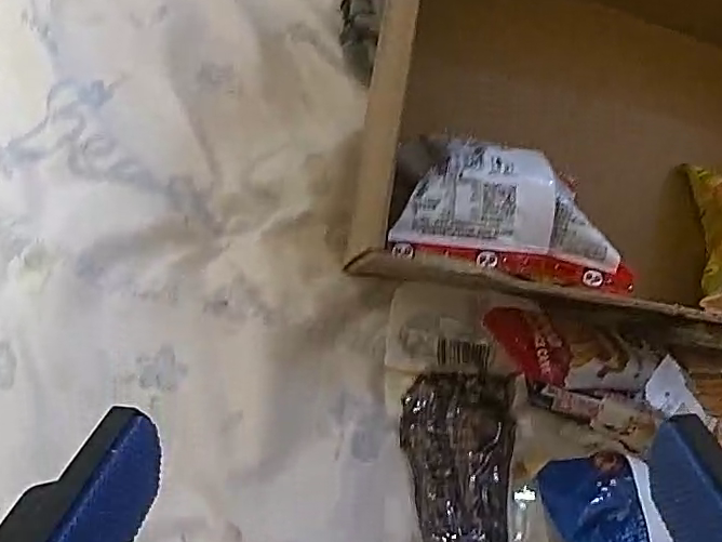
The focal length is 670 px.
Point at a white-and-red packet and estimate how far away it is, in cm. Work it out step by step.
Position in the image: (496, 215)
Edge pixels: (507, 274), (531, 149)
Apparent size = sqrt((531 - 507)**2 + (274 - 149)**2) = 127 px
Physical size ~ 5.2 cm
Distance from the camera = focal length * physical size / apparent size = 670 * 5.2 / 127 = 27.4 cm
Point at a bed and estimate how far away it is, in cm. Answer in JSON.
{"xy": [204, 150], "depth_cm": 32.4}
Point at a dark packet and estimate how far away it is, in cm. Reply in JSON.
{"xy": [458, 475], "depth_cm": 26.1}
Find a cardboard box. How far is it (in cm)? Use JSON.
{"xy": [626, 53], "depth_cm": 36.0}
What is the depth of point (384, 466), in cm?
26.2
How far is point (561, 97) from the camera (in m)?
0.35
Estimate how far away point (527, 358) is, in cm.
26.6
